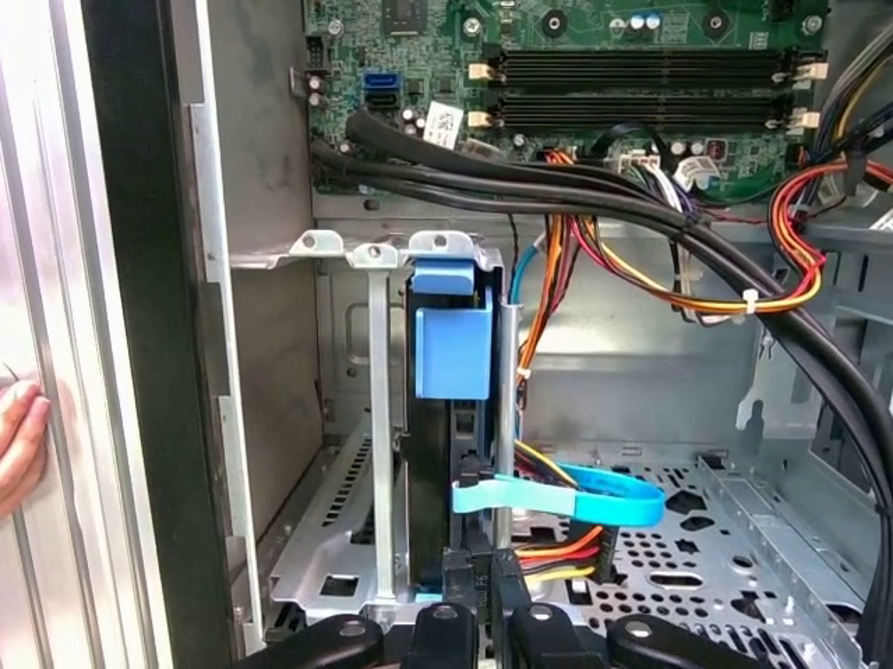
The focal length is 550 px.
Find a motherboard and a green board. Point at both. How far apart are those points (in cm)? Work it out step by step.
Motherboard: at (512, 80), depth ~ 26.1 cm
Green board: at (433, 59), depth ~ 26.6 cm
Difference across the image ~ 4.0 cm
Depth difference = 26.6 - 26.1 = 0.5 cm
Distance = sqrt(difference across the image**2 + depth difference**2) = sqrt(4.0**2 + 0.5**2) = 4.0 cm
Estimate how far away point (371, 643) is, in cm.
9.9
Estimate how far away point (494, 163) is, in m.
0.210
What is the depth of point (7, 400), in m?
0.330
